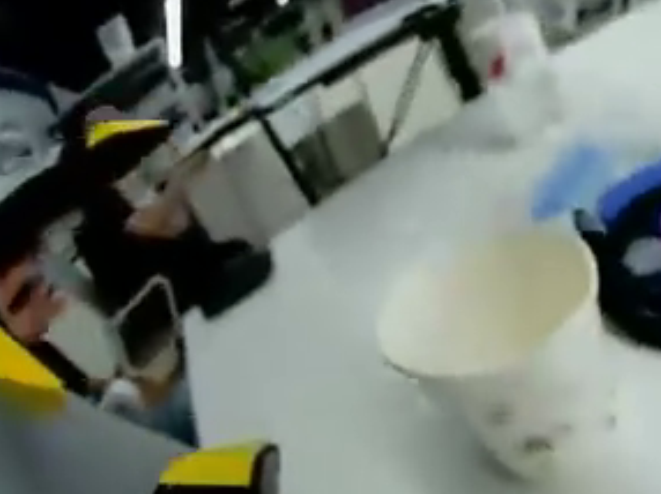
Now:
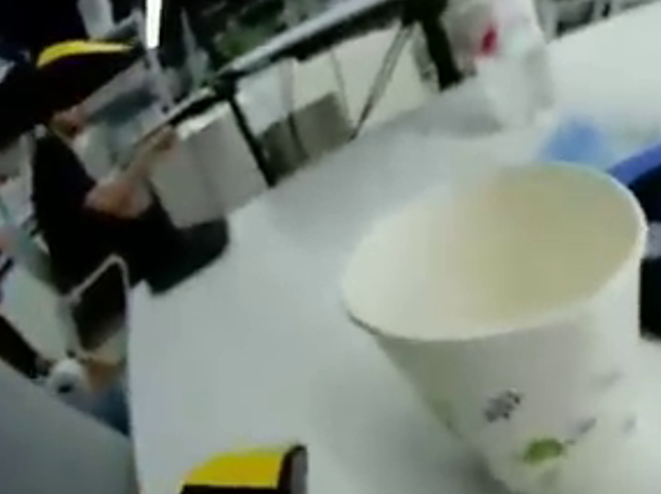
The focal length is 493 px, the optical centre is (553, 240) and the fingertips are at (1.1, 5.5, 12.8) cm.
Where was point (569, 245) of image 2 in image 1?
[541, 292]
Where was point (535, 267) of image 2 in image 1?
[516, 310]
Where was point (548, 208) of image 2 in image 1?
[526, 263]
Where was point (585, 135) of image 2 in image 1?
[589, 155]
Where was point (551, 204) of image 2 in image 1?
[528, 260]
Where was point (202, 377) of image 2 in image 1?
[260, 394]
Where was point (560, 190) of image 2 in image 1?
[536, 248]
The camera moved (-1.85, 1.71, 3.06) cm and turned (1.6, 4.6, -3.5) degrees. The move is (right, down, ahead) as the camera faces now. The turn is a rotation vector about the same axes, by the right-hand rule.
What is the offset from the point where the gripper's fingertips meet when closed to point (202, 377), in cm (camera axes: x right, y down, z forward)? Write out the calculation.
Same point in image 1: (260, 394)
Lens distortion: too large to triangulate
Depth by eye ≈ 21.8 cm
Right of the camera ≈ -19.9 cm
Down from the camera ≈ 7.7 cm
Offset = (right, down, depth) - fingertips = (-19.9, 7.7, 21.8) - (1.1, 5.5, 12.8) = (-21.0, 2.2, 9.0) cm
Is that point where the fingertips would close? no
